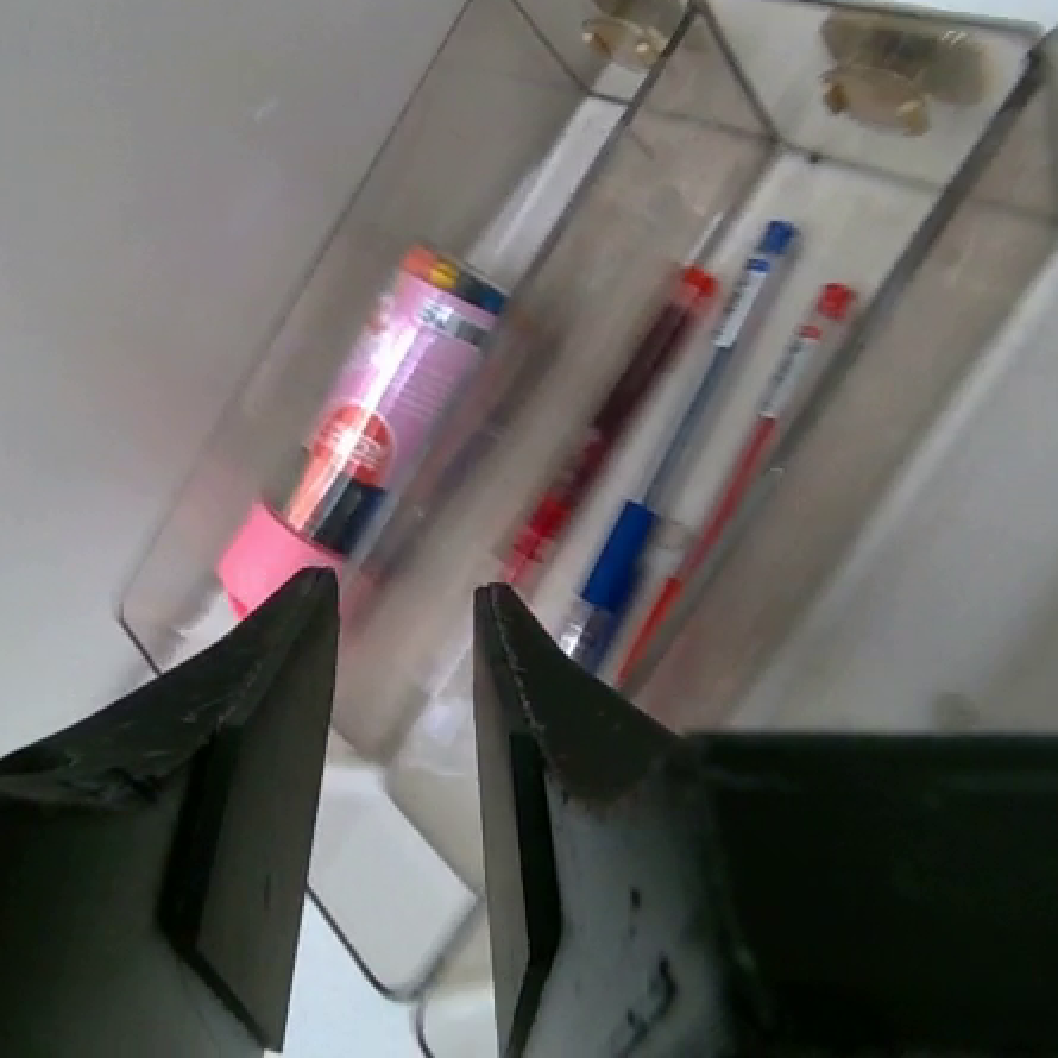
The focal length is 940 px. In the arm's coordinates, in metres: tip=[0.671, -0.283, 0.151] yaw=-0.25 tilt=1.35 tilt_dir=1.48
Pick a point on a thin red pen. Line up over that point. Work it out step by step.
Thin red pen: pixel (688, 307)
Where the gripper would land: (671, 713)
Gap right in the picture ~ 0.020 m
Gap up in the picture ~ 0.107 m
Picture right, in the arm's axes = (cos(yaw), sin(yaw)) = (cos(-0.25), sin(-0.25)) = (0.969, -0.247)
Picture up, in the arm's axes = (-sin(yaw), cos(yaw)) = (0.247, 0.969)
Move = gap right * picture right + gap up * picture up = 0.020 * (0.969, -0.247) + 0.107 * (0.247, 0.969) = (0.046, 0.099) m
Target = tip + move = (0.671, -0.283) + (0.046, 0.099) = (0.717, -0.184) m
Distance to move = sqrt(0.046**2 + 0.099**2) = 0.109 m
Lined up before the move (within 0.02 m)? 0.109 >= 0.02, so no
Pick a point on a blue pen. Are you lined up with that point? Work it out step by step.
Blue pen: pixel (609, 588)
Where the gripper would land: (671, 713)
Gap right in the picture ~ -0.012 m
Gap up in the picture ~ 0.033 m
Picture right, in the arm's axes = (cos(yaw), sin(yaw)) = (cos(-0.25), sin(-0.25)) = (0.969, -0.247)
Picture up, in the arm's axes = (-sin(yaw), cos(yaw)) = (0.247, 0.969)
Move = gap right * picture right + gap up * picture up = -0.012 * (0.969, -0.247) + 0.033 * (0.247, 0.969) = (-0.003, 0.035) m
Target = tip + move = (0.671, -0.283) + (-0.003, 0.035) = (0.668, -0.248) m
Distance to move = sqrt((-0.003)**2 + 0.035**2) = 0.035 m
Lined up (within 0.02 m)? 0.035 >= 0.02, so no
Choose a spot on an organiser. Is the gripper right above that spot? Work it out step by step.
Organiser: pixel (540, 117)
Where the gripper would land: (671, 713)
Gap right in the picture ~ -0.018 m
Gap up in the picture ~ 0.192 m
Picture right, in the arm's axes = (cos(yaw), sin(yaw)) = (cos(-0.25), sin(-0.25)) = (0.969, -0.247)
Picture up, in the arm's axes = (-sin(yaw), cos(yaw)) = (0.247, 0.969)
Move = gap right * picture right + gap up * picture up = -0.018 * (0.969, -0.247) + 0.192 * (0.247, 0.969) = (0.030, 0.190) m
Target = tip + move = (0.671, -0.283) + (0.030, 0.190) = (0.701, -0.093) m
Distance to move = sqrt(0.030**2 + 0.190**2) = 0.192 m
Lined up (within 0.02 m)? 0.192 >= 0.02, so no
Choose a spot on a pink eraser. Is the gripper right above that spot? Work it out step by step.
Pink eraser: pixel (265, 552)
Where the gripper would land: (671, 713)
Gap right in the picture ~ -0.107 m
Gap up in the picture ~ 0.052 m
Picture right, in the arm's axes = (cos(yaw), sin(yaw)) = (cos(-0.25), sin(-0.25)) = (0.969, -0.247)
Picture up, in the arm's axes = (-sin(yaw), cos(yaw)) = (0.247, 0.969)
Move = gap right * picture right + gap up * picture up = -0.107 * (0.969, -0.247) + 0.052 * (0.247, 0.969) = (-0.091, 0.077) m
Target = tip + move = (0.671, -0.283) + (-0.091, 0.077) = (0.580, -0.206) m
Distance to move = sqrt((-0.091)**2 + 0.077**2) = 0.119 m
Lined up (within 0.02 m)? 0.119 >= 0.02, so no
